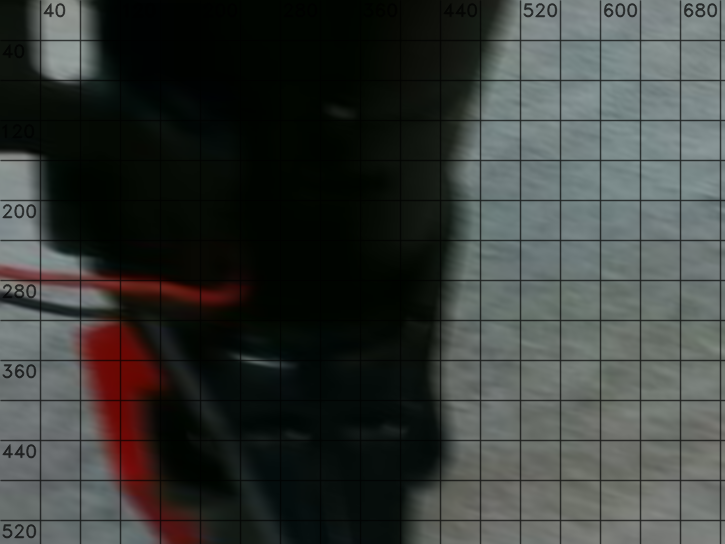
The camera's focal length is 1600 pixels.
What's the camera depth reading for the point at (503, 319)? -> About 33.2 cm
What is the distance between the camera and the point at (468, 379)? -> About 32.6 cm
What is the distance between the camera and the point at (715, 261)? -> About 33.4 cm
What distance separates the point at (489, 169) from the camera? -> About 35.3 cm
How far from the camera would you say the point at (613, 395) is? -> About 32.0 cm
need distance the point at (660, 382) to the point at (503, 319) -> About 3.6 cm
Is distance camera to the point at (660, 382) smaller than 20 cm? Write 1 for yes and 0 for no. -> 0
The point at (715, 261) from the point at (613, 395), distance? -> About 3.9 cm
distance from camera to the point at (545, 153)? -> About 35.3 cm
